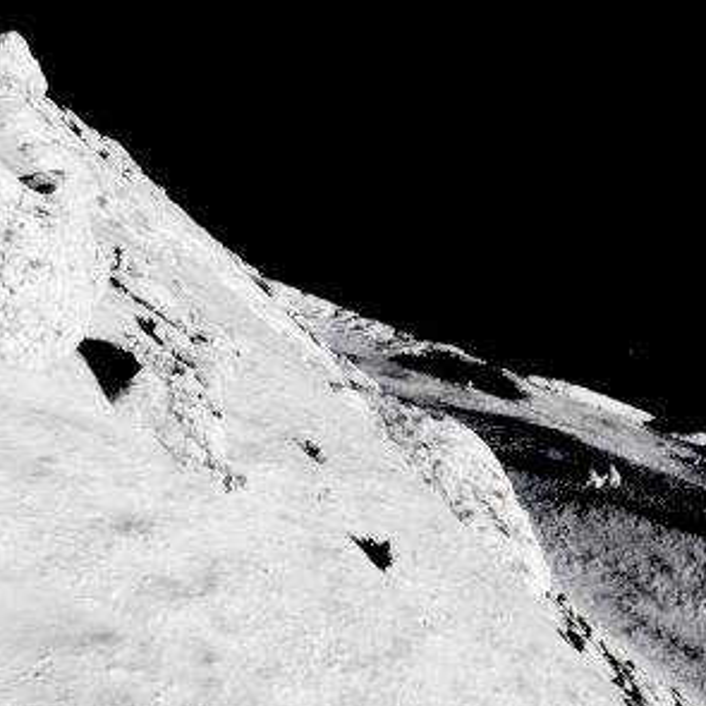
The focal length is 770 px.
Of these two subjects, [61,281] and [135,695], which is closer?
[135,695]

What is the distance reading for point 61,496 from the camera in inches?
349

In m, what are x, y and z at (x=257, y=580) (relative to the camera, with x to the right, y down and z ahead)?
(-1.17, 2.97, 9.94)

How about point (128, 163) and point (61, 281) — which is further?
point (128, 163)

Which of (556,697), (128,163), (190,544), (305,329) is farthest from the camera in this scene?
(128,163)

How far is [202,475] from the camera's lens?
11.7 metres

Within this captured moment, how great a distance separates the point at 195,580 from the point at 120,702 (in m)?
2.49

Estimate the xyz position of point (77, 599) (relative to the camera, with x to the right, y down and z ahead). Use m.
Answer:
(-2.52, 2.35, 7.47)

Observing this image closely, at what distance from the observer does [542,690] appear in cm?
1296

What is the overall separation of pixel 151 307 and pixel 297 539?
7.67m

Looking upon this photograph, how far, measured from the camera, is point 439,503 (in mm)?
21161

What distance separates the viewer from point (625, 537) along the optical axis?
74242 mm

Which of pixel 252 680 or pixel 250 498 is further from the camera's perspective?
pixel 250 498

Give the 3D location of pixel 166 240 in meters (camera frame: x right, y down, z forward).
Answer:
(-5.97, -3.59, 26.88)

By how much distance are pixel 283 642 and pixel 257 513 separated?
3.13 m

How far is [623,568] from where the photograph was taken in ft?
218

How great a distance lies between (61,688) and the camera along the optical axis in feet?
20.8

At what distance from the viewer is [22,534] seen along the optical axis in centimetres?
785

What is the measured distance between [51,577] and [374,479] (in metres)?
11.1

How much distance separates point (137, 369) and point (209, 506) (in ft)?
8.85

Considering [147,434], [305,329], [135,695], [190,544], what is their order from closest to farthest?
1. [135,695]
2. [190,544]
3. [147,434]
4. [305,329]

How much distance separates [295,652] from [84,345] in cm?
679

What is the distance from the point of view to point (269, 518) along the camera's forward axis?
1200cm
